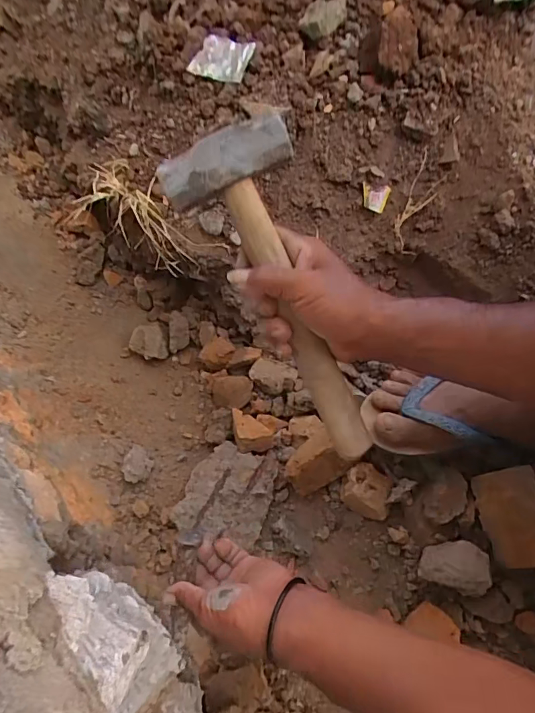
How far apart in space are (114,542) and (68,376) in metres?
0.282

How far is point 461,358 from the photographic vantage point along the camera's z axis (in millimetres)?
355

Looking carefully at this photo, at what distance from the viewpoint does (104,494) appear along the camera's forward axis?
2.125ft

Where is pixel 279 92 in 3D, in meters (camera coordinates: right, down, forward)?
(0.015, -0.335, 0.576)

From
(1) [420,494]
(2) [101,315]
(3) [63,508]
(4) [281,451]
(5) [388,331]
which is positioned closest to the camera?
(5) [388,331]

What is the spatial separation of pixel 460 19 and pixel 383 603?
2.464ft

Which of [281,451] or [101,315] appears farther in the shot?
[101,315]

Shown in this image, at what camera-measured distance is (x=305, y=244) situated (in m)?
0.358

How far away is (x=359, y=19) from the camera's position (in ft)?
1.923

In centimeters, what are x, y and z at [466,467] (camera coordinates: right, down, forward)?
(26.5, 14.7, 60.2)

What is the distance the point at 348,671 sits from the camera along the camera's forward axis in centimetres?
32.1

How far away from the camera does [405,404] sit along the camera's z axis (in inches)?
22.19

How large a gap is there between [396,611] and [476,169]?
554 mm

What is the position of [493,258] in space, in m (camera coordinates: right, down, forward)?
(0.277, -0.119, 0.555)

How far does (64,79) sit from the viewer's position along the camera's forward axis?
0.777m

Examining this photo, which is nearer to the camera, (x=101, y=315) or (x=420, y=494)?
(x=420, y=494)

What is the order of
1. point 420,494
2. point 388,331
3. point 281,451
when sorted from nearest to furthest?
point 388,331 → point 420,494 → point 281,451

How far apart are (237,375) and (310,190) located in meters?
0.286

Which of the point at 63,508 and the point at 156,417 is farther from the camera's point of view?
the point at 156,417

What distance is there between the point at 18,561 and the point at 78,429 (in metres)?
0.347

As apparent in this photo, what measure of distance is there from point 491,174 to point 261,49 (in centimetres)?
33.3

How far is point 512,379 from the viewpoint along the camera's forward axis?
360mm

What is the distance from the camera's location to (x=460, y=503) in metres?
0.557
